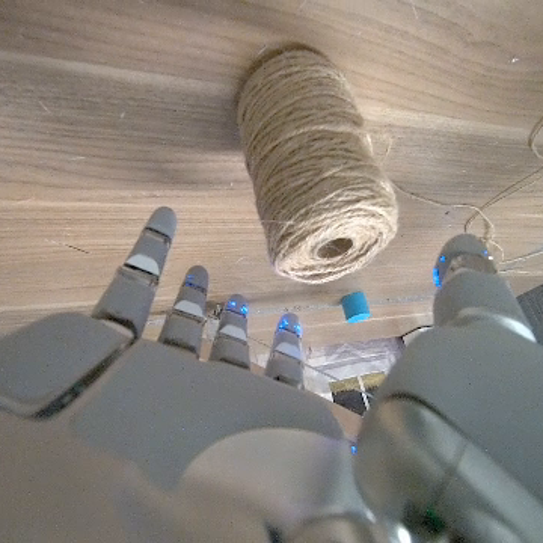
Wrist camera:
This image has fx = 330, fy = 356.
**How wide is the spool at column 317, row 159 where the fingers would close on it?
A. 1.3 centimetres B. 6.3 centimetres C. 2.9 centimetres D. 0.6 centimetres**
B

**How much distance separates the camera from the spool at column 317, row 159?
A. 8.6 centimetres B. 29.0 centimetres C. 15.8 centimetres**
C

